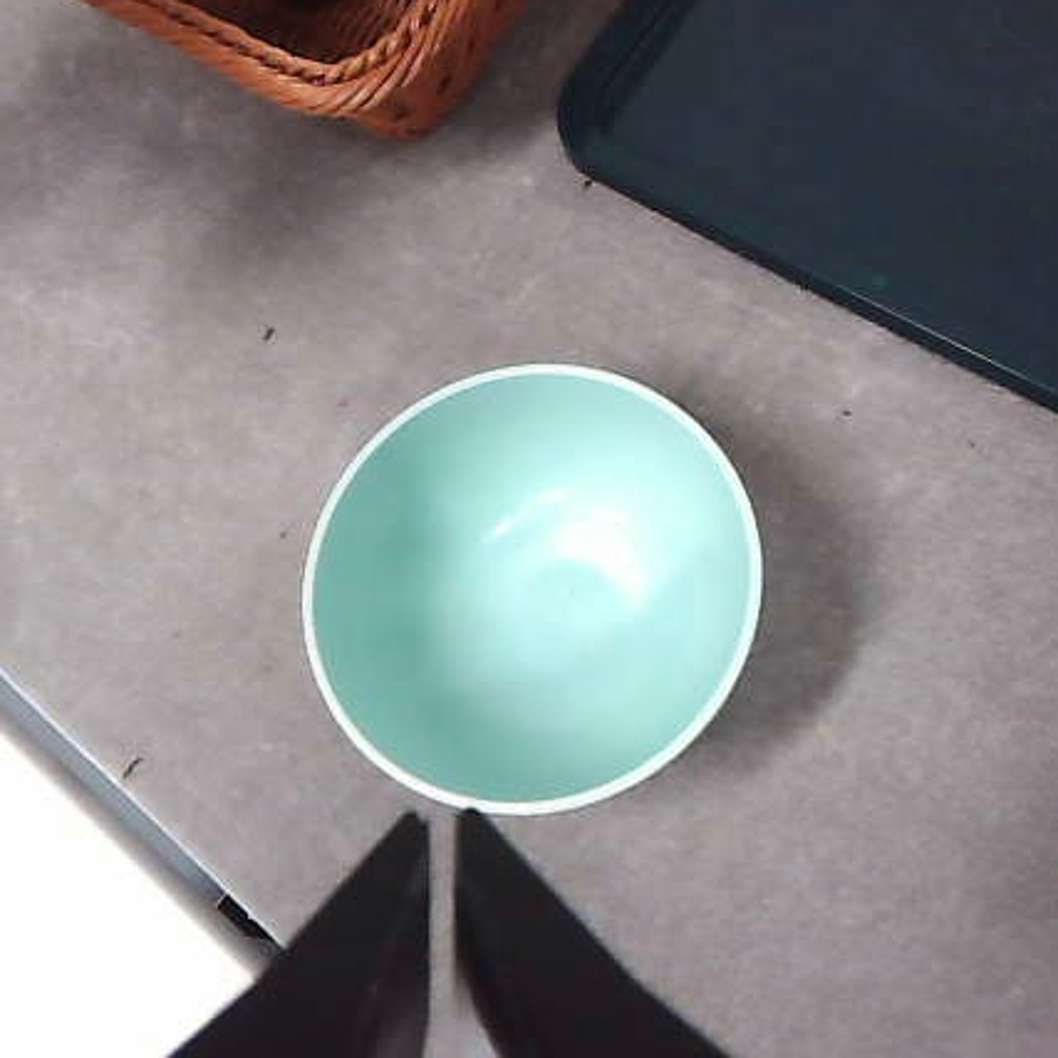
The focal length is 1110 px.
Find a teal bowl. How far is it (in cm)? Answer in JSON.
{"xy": [533, 583], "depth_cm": 32.8}
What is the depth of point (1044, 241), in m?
0.318
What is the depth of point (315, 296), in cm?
39.7
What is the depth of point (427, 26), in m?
0.336
